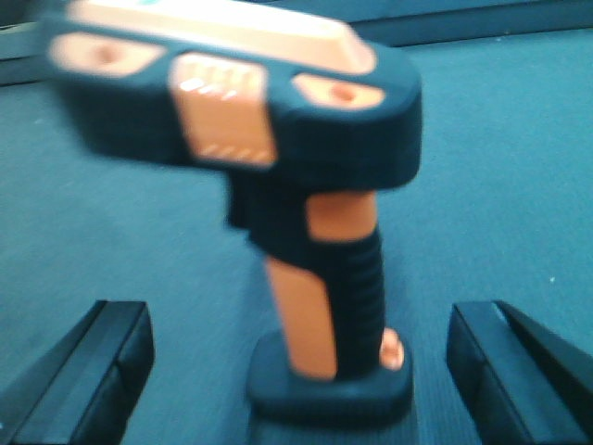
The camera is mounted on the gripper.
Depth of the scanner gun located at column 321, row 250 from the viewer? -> ~16.4 centimeters
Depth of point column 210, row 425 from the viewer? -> ~22.5 centimeters
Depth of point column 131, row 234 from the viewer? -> ~36.7 centimeters
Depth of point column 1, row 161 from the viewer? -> ~50.8 centimeters
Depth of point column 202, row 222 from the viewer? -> ~36.8 centimeters
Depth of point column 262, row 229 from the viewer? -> ~16.4 centimeters
